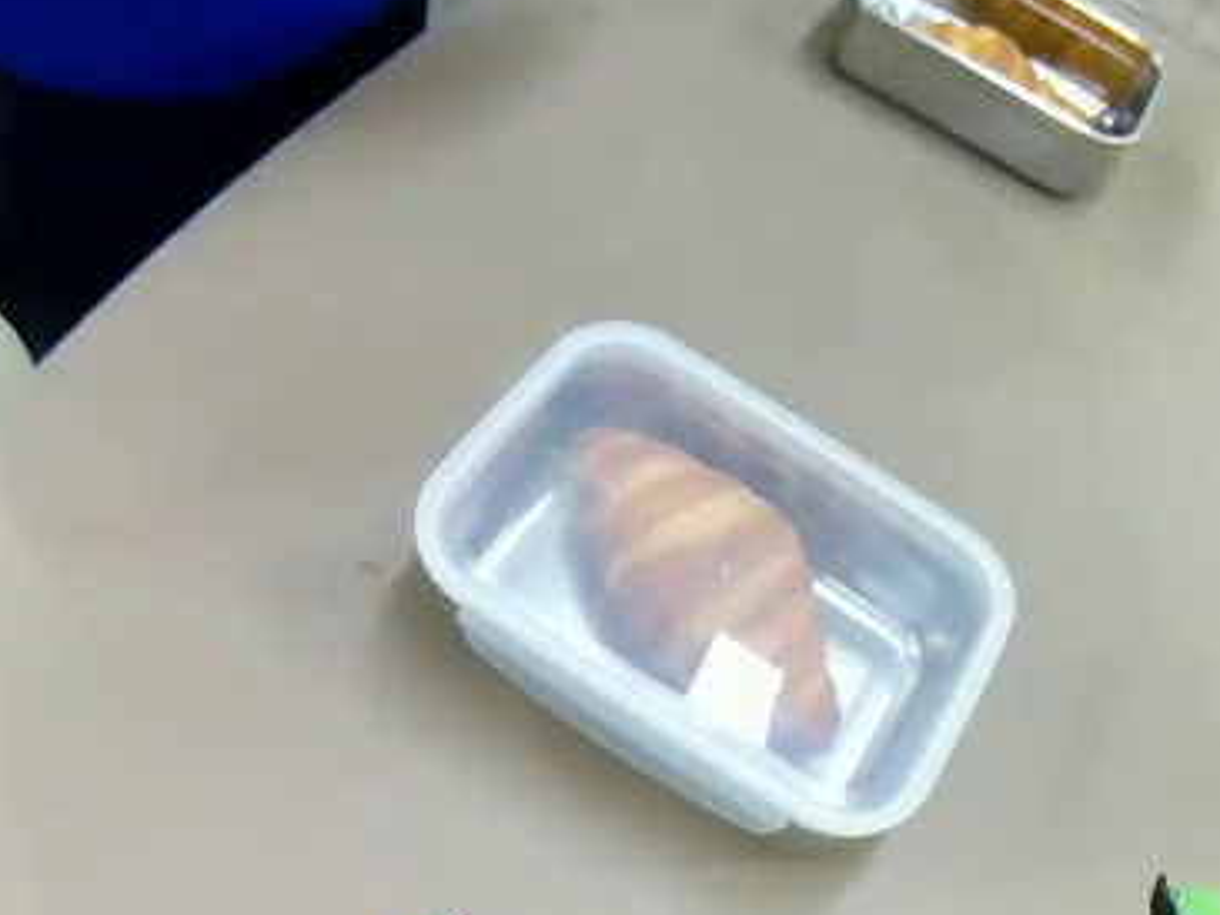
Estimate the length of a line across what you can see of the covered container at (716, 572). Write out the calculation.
Physical size ≈ 19.5 cm
Edges: (469, 433), (954, 742)
Apparent size = √((954 - 469)² + (742 - 433)²) = 575 px
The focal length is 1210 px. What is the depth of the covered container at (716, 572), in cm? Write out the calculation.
Depth = focal length × physical size / apparent size = 1210 × 19.5 / 575 = 41.0 cm
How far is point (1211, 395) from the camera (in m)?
0.607
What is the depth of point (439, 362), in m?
0.476
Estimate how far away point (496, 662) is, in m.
0.419
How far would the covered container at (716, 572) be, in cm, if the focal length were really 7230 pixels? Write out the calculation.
Depth = focal length × physical size / apparent size = 7230 × 19.5 / 575 = 245.2 cm
